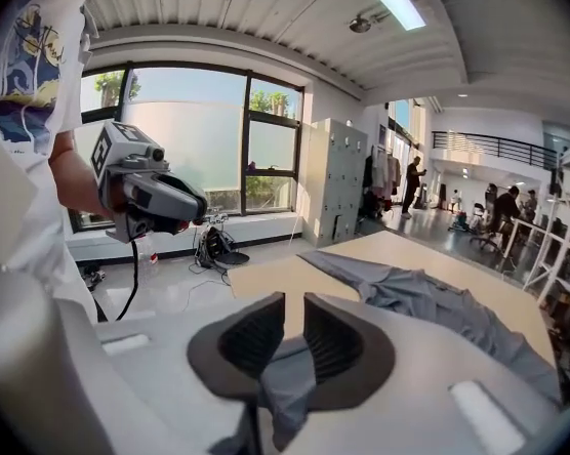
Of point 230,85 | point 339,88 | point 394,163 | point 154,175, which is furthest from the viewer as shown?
point 394,163

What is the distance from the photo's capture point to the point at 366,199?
9.910 feet

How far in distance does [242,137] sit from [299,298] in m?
2.173

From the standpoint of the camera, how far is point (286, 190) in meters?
2.611

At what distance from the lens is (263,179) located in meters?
2.349

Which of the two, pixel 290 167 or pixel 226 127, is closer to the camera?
pixel 226 127

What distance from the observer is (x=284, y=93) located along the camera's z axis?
197.5cm

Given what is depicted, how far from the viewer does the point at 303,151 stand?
7.467ft

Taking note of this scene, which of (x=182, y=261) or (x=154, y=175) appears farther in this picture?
(x=182, y=261)

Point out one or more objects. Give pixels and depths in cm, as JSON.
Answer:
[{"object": "robe", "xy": [424, 294], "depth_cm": 35.8}]

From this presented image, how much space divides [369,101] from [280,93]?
1.740 metres

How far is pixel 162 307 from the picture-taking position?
3.460 feet

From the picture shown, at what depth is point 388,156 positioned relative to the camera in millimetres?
2712

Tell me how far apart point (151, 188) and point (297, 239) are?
2446 millimetres

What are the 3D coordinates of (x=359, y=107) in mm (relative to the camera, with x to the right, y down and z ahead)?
(1441, -2346, 2321)

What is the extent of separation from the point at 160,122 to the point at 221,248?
1.831 metres

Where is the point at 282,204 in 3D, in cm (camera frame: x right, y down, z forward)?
(-4.6, -40.3, 267.8)

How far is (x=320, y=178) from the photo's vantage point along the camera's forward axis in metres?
2.036
